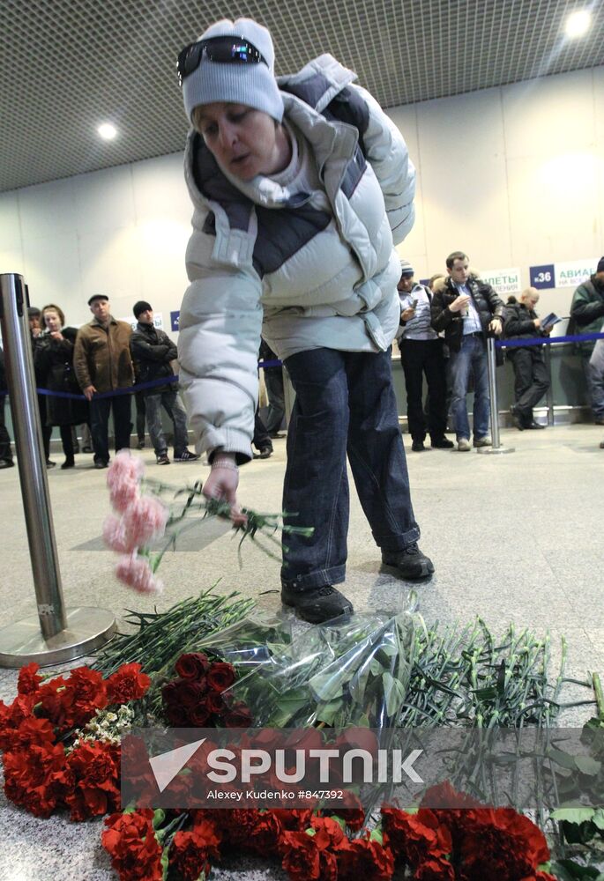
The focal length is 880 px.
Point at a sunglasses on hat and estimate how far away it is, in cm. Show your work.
Pixel: (217, 54)
Endpoints: (177, 61), (256, 48)
Apparent span = √((256 − 177)² + (61 − 48)²) = 80 px
Actual span ≈ 16.1 cm
Distance from the camera = focal length × actual span / apparent span = 880 × 16.1 / 80 = 177.1 cm
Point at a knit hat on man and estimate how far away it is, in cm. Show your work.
Pixel: (235, 73)
Endpoints: (184, 101), (274, 52)
Apparent span = √((274 − 184)² + (101 − 52)²) = 102 px
Actual span ≈ 20.7 cm
Distance from the camera = focal length × actual span / apparent span = 880 × 20.7 / 102 = 178.6 cm
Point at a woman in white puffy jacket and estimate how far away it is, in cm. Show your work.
Pixel: (302, 292)
Endpoints: (262, 27), (341, 613)
Apparent span = √((341 − 262)² + (613 − 27)²) = 591 px
Actual span ≈ 136.3 cm
Distance from the camera = focal length × actual span / apparent span = 880 × 136.3 / 591 = 203.0 cm
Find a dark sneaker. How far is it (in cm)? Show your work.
Pixel: (316, 603)
Endpoints: (281, 597), (354, 610)
Apparent span = √((354 − 281)² + (610 − 597)²) = 74 px
Actual span ≈ 19.0 cm
Distance from the camera = focal length × actual span / apparent span = 880 × 19.0 / 74 = 225.9 cm
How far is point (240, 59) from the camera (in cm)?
175.7
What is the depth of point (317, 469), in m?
2.32
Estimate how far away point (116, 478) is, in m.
1.47
